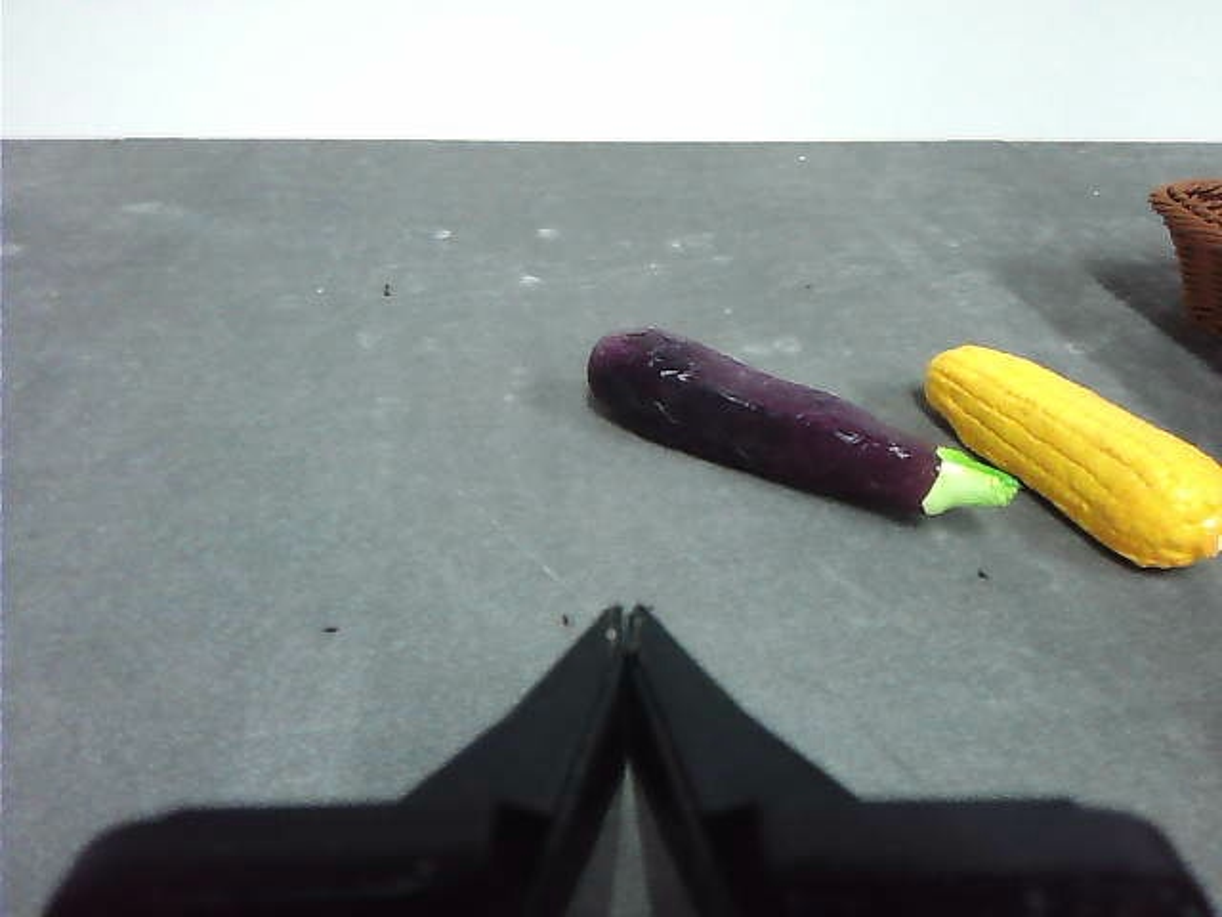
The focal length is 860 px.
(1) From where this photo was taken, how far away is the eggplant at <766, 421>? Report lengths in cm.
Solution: 32.8 centimeters
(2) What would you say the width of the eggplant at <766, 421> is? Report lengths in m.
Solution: 0.039 meters
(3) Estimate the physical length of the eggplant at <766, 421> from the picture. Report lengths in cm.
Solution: 15.9 centimeters
